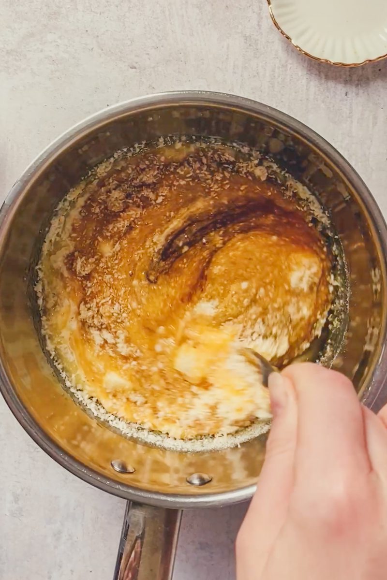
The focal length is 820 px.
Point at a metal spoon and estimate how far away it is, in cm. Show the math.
Location: (259, 363)
Edges: (244, 347), (269, 374)
Span in the image = sqrt((269 - 244)**2 + (374 - 347)**2) = 37 px
Real span ~ 1.7 cm
Distance from the camera = focal length * real span / span in the image = 820 * 1.7 / 37 = 37.7 cm
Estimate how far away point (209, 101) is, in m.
0.331
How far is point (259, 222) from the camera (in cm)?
38.6
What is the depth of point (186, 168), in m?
0.382
